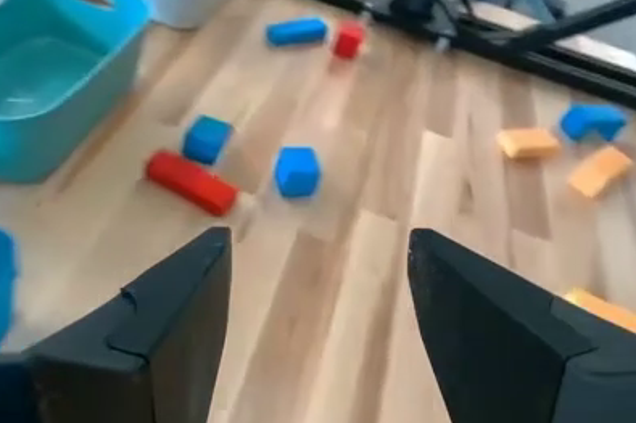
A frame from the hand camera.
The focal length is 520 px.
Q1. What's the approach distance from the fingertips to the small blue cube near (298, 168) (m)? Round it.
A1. 0.30 m.

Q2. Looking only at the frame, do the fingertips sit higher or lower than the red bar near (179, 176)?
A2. Lower.

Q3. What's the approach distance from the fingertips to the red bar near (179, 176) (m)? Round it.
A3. 0.29 m.

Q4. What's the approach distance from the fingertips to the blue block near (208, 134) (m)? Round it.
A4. 0.33 m.

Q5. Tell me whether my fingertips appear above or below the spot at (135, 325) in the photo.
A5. Above.

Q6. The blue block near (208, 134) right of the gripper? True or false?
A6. False.

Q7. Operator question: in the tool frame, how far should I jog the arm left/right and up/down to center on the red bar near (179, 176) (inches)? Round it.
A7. Left 4 in, down 4 in.

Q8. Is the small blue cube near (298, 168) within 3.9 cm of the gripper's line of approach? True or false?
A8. False.

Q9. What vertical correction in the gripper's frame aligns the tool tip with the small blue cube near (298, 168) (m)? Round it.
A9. Down 0.09 m.

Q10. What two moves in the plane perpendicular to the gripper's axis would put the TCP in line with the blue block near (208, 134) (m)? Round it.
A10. Left 0.07 m, down 0.07 m.

